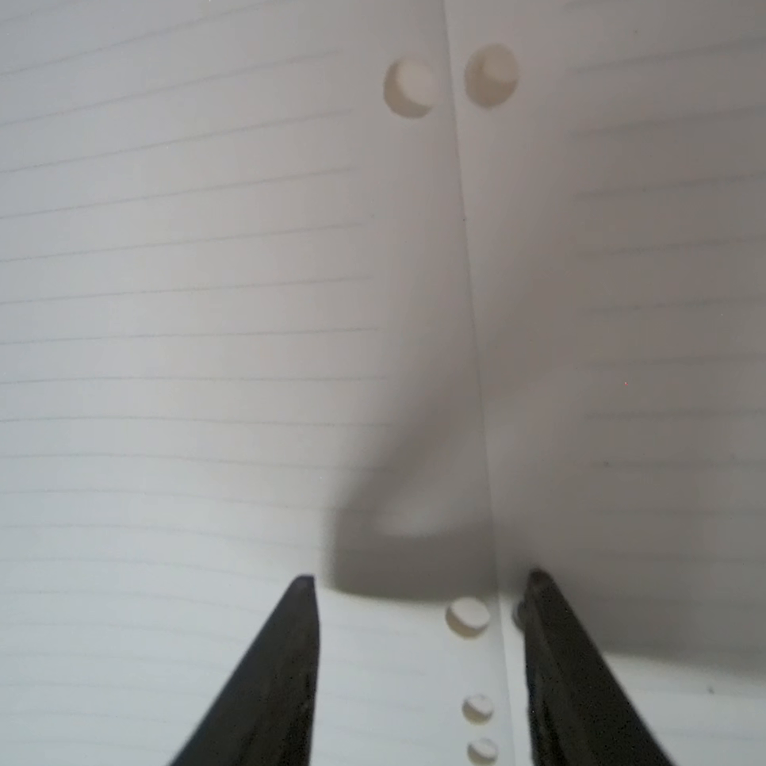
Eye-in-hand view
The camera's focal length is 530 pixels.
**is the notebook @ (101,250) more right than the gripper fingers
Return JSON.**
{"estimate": false}

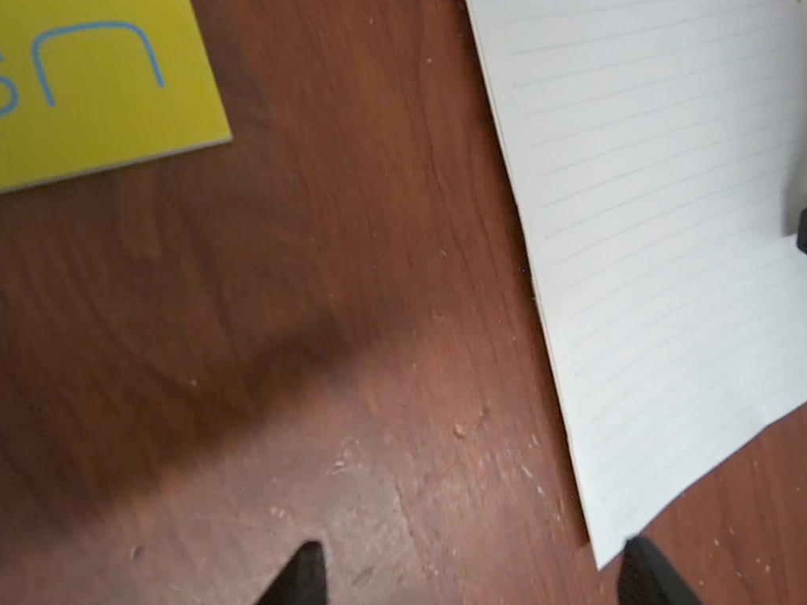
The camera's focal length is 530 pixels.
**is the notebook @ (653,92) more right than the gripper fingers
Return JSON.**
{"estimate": true}

